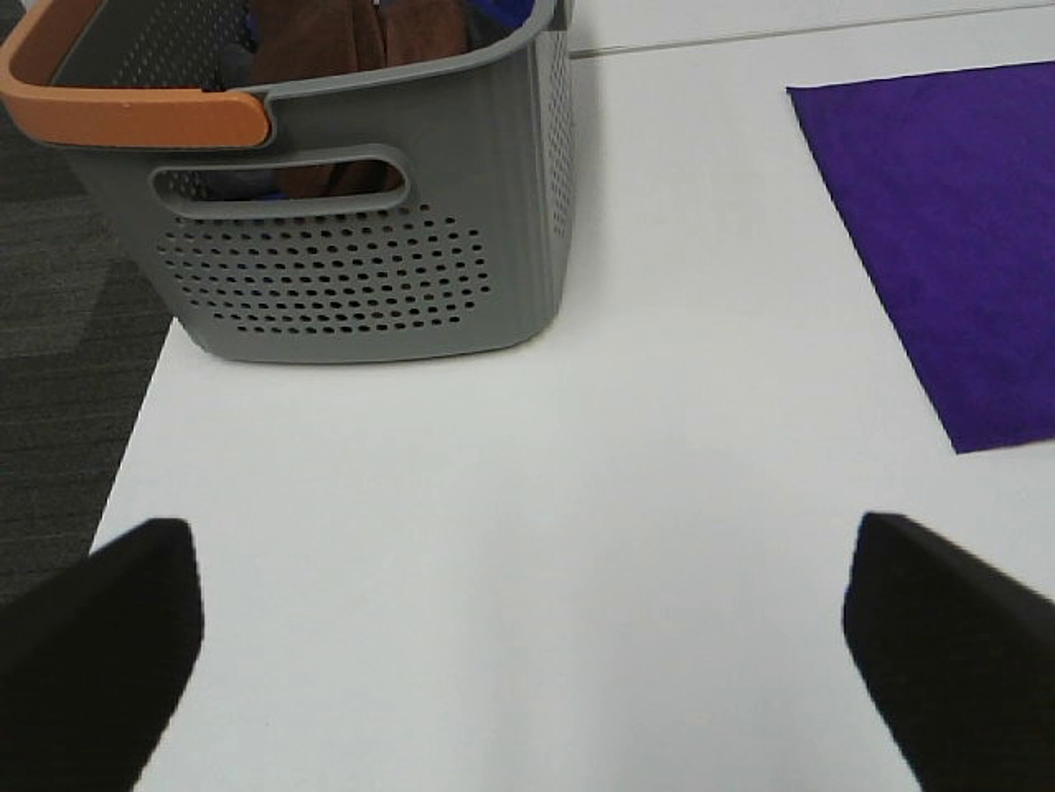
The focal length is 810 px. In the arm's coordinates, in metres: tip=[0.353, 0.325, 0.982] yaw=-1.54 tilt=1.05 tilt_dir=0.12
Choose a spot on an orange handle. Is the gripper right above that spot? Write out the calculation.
Orange handle: at (134, 99)
Spot straight below the gripper: below the picture
Offset right in the picture ≈ -0.172 m
Offset up in the picture ≈ 0.249 m
Picture right, in the arm's axes = (cos(yaw), sin(yaw)) = (cos(-1.54), sin(-1.54)) = (0.031, -1.000)
Picture up, in the arm's axes = (-sin(yaw), cos(yaw)) = (1.000, 0.031)
Move = offset right · picture right + offset up · picture up = -0.172 · (0.031, -1.000) + 0.249 · (1.000, 0.031) = (0.244, 0.180) m
Goal = tip + move = (0.353, 0.325) + (0.244, 0.180) = (0.597, 0.505) m
Distance to move = √(0.244² + 0.180²) = 0.303 m
Lined up (within 0.02 m)? 0.303 ≥ 0.02, so no
